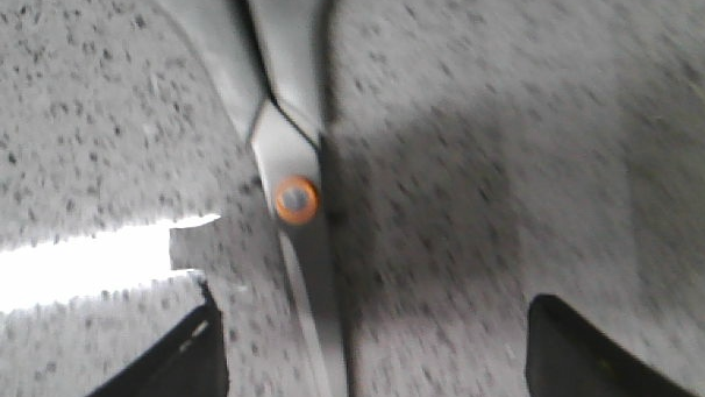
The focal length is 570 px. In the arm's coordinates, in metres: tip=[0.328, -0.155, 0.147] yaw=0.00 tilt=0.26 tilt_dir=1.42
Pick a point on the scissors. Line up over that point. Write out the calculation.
Scissors: at (247, 1)
Where the gripper would land: (372, 286)
Error right in the image ≈ -0.028 m
Error up in the image ≈ 0.074 m
Image right, in the arm's axes = (cos(yaw), sin(yaw)) = (cos(0.00), sin(0.00)) = (1.000, 0.000)
Image up, in the arm's axes = (-sin(yaw), cos(yaw)) = (0.000, 1.000)
Move = error right × image right + error up × image up = -0.028 × (1.000, 0.000) + 0.074 × (0.000, 1.000) = (-0.028, 0.074) m
Target = tip + move = (0.328, -0.155) + (-0.028, 0.074) = (0.300, -0.081) m
Distance to move = √((-0.028)² + 0.074²) = 0.079 m
Lined up to begin with (within 0.02 m)? 0.079 ≥ 0.02, so no
